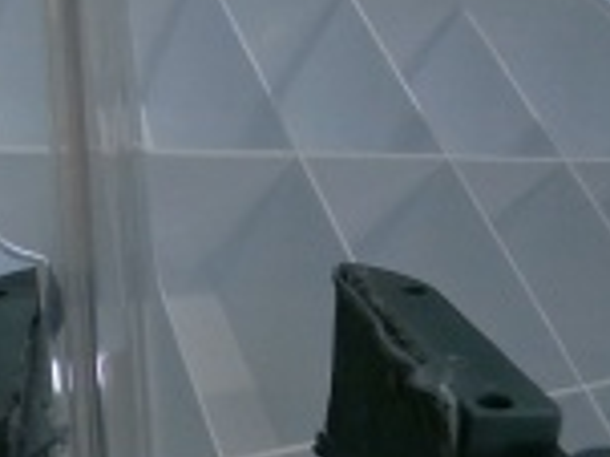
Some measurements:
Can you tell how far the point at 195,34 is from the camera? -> Approximately 27.9 cm.
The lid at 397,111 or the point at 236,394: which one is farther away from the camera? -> The lid at 397,111.
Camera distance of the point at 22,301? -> Approximately 9.7 cm.
